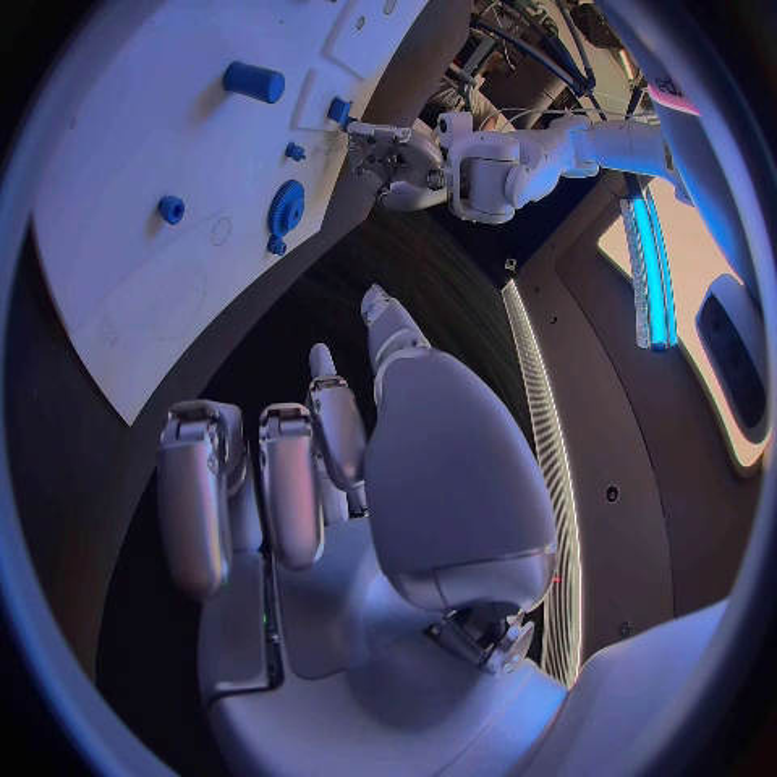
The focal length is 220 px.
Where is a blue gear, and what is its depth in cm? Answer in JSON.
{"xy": [287, 206], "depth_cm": 20.5}
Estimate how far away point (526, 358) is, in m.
1.659
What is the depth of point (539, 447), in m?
1.230
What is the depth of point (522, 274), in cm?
216.3
